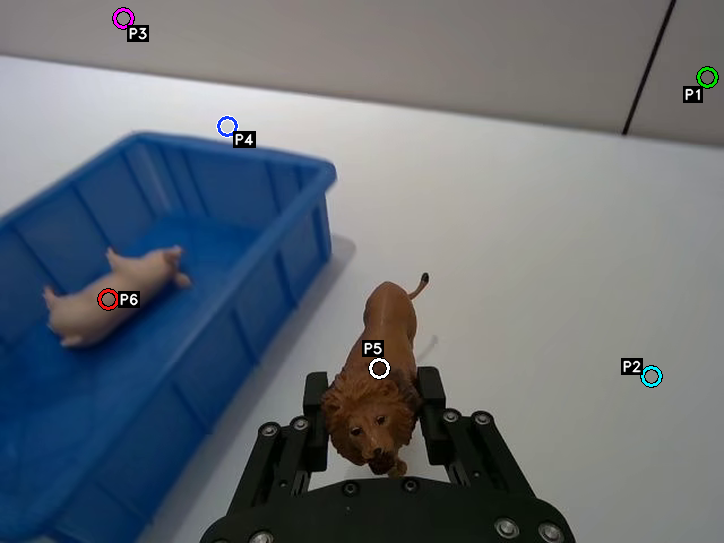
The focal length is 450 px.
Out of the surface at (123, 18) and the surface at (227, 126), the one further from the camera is the surface at (123, 18).
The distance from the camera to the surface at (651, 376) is 24 cm.
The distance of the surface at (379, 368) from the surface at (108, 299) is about 20 cm.
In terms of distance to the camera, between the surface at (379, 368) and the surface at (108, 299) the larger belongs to the surface at (108, 299).
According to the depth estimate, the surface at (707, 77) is 37 cm from the camera.
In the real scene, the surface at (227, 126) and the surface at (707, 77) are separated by 46 cm, point to point.
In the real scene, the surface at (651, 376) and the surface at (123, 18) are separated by 71 cm, point to point.
